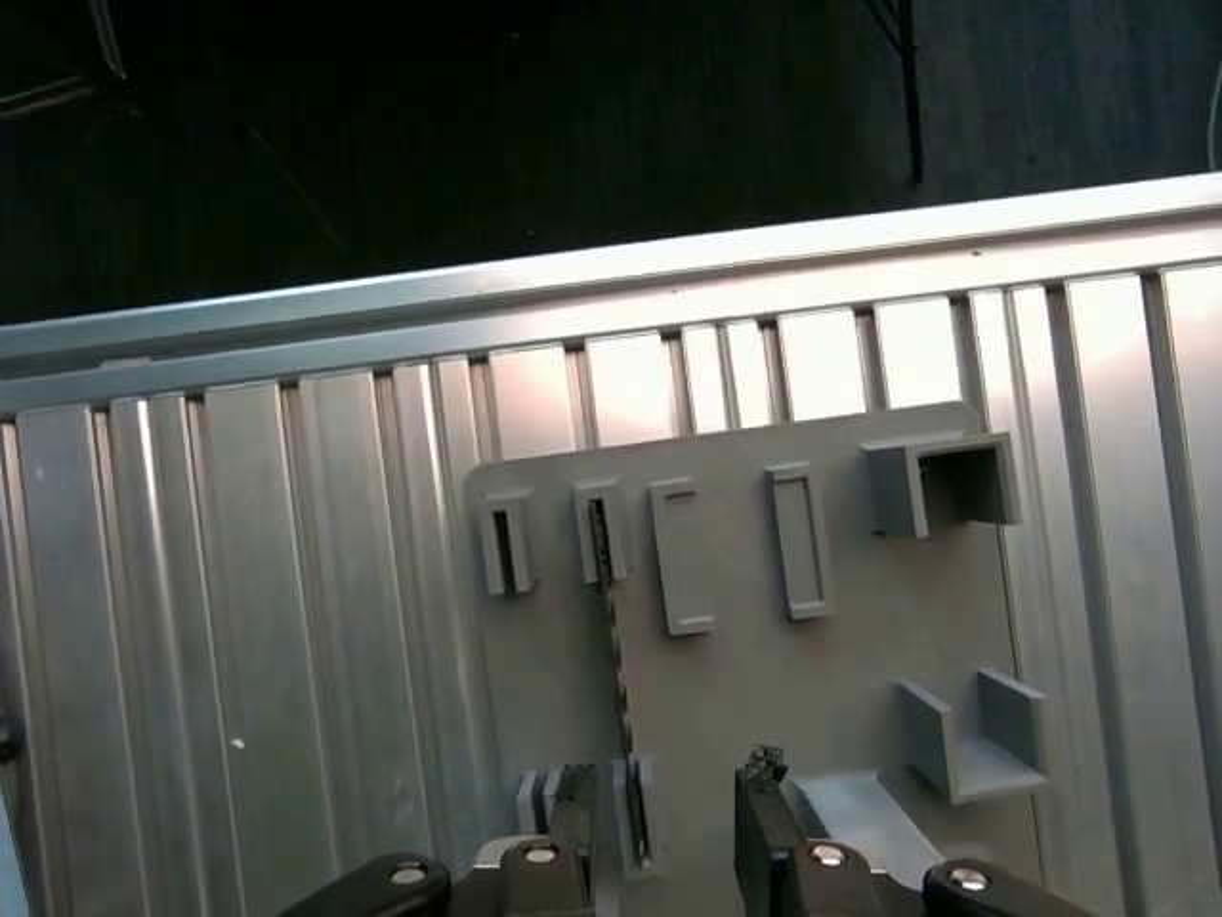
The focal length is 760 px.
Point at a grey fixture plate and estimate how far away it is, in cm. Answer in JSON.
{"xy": [799, 631], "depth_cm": 30.0}
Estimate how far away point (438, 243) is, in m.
1.09
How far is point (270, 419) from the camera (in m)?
0.31
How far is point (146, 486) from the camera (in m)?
0.31
